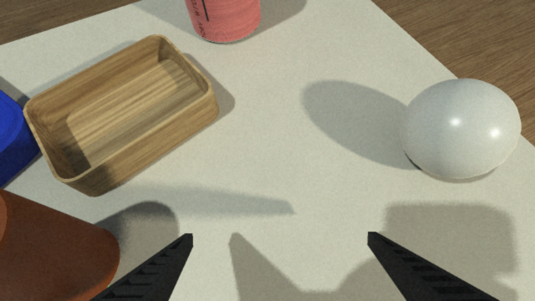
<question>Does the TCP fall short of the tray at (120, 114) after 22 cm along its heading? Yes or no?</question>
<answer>no</answer>
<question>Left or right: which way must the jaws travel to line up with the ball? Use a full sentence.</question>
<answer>To line up with the ball, the gripper must shift right.</answer>
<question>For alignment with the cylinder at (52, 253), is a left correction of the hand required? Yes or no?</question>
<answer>yes</answer>
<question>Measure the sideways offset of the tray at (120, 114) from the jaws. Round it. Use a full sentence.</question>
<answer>The side offset from the fingertips to the tray at (120, 114) works out to 14 cm to the left.</answer>
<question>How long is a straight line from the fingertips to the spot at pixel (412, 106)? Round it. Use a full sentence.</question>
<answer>The separation between the fingertips and the spot at pixel (412, 106) measures 12 cm.</answer>
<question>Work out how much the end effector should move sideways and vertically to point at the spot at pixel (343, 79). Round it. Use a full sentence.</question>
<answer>Centering the claw on the spot at pixel (343, 79) means moving it 6 cm to the right and 10 cm up.</answer>
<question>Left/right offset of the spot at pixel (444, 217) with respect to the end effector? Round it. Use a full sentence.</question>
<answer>The lateral offset of the spot at pixel (444, 217) from the gripper fingertips is 12 cm to the right.</answer>
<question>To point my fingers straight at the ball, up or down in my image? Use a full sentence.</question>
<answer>Seen from the hand camera, aiming at the ball calls for a shift up.</answer>
